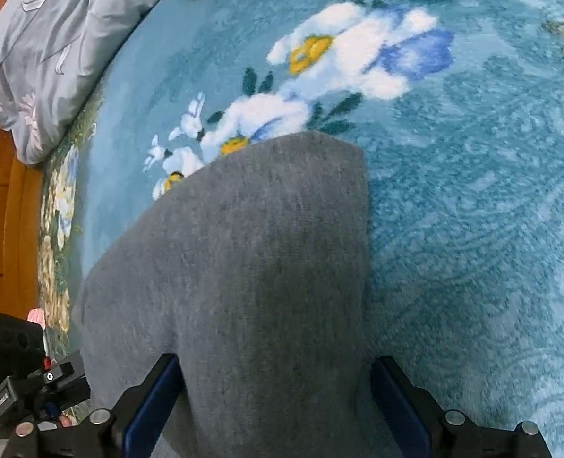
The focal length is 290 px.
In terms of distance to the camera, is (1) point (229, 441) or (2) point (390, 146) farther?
(2) point (390, 146)

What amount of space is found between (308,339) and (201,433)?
5.8 centimetres

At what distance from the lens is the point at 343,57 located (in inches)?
5.37

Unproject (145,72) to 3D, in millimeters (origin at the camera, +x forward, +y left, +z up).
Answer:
(291, 161, 200)

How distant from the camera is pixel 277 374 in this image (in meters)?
0.09

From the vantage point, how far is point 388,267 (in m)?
0.11

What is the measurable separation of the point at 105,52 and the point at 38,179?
0.50 metres

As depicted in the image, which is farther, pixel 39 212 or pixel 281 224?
pixel 39 212

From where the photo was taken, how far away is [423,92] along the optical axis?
0.359 feet

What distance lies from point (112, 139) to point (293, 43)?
281mm

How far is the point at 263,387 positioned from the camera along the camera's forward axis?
0.293ft

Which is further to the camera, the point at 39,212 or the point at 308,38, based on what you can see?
the point at 39,212

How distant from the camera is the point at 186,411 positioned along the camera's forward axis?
0.10 meters

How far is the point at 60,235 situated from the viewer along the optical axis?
17.96 inches

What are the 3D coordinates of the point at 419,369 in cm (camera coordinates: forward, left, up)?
(9.6, -5.6, -5.3)

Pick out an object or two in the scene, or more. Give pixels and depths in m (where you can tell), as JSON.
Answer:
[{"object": "blanket", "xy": [480, 228], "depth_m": 0.091}, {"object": "grey patterned pillow", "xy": [55, 40]}]

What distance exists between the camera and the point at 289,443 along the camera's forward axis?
3.35 inches
